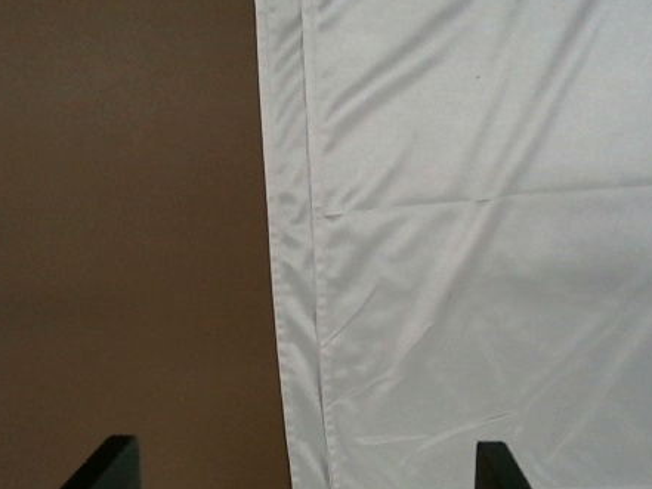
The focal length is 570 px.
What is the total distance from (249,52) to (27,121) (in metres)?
0.221

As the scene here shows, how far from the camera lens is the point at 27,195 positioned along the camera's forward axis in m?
0.564

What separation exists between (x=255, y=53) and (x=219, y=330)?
0.273m

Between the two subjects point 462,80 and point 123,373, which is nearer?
point 462,80

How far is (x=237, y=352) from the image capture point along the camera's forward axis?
1.944 ft

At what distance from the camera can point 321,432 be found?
1.997 feet

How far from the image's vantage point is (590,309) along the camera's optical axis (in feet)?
1.874

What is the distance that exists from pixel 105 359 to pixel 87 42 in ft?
1.026

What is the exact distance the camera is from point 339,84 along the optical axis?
0.532 meters

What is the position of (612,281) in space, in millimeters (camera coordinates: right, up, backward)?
(289, -37, -564)

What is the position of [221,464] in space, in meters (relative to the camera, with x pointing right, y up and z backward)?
(-0.114, -0.239, -0.621)

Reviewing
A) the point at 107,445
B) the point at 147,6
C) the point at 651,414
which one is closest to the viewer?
the point at 107,445

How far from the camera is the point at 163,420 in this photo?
2.006 feet

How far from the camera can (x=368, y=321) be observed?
58.1cm

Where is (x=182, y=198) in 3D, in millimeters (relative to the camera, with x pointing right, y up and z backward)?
(-138, 44, -560)

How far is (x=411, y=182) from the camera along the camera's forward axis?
0.549 metres

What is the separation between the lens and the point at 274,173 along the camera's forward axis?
0.552 metres

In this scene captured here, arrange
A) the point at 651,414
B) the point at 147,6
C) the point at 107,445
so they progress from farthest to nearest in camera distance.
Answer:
the point at 651,414 → the point at 147,6 → the point at 107,445

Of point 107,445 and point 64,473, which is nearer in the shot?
point 107,445

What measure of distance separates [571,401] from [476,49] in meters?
0.372

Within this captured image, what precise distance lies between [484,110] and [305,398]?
34.1 centimetres

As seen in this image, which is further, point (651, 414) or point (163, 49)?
point (651, 414)

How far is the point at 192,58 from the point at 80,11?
4.26 inches
